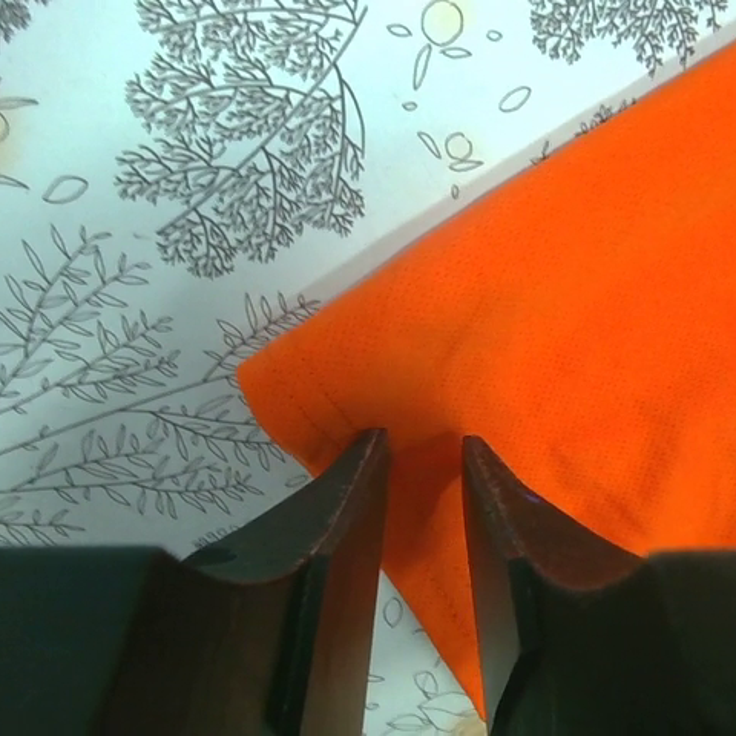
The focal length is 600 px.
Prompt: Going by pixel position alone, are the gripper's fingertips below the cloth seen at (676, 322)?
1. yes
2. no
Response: 1

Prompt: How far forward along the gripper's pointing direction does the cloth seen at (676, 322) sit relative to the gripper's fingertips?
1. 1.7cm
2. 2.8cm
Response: 2

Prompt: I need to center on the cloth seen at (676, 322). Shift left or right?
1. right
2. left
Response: 1

